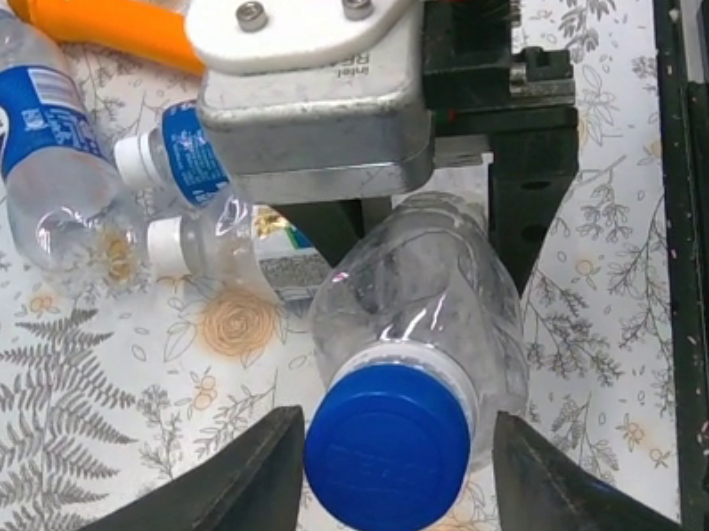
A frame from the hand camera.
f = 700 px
1. To put the blue-and-white bottle label @ column 32, row 113 on the opposite side of the blue cap @ column 389, row 435 in the camera's view, should it be moved right or left?
right
2. If this photo were mirrored left-to-right, would the blue-and-white bottle label @ column 32, row 113 appear on the right or left of the blue cap @ column 389, row 435?
right
3. If you pan a magnifier upward starting at the photo's bottom edge, which of the blue cap @ column 389, row 435 or the blue-and-white bottle label @ column 32, row 113 does it pass over first?
the blue cap
